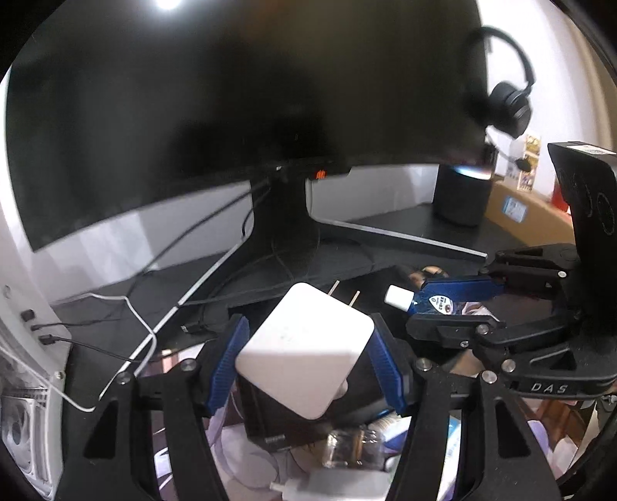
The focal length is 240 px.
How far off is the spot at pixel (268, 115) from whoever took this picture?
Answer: I'd say 6.3 in.
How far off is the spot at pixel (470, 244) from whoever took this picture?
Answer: I'd say 15.5 in.
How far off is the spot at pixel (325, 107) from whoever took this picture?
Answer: I'd say 6.8 in.
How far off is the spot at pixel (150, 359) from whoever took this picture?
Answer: I'd say 8.5 in.
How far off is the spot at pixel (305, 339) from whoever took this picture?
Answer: I'd say 3.7 in.
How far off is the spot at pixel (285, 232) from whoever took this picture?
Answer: I'd say 15.5 in.
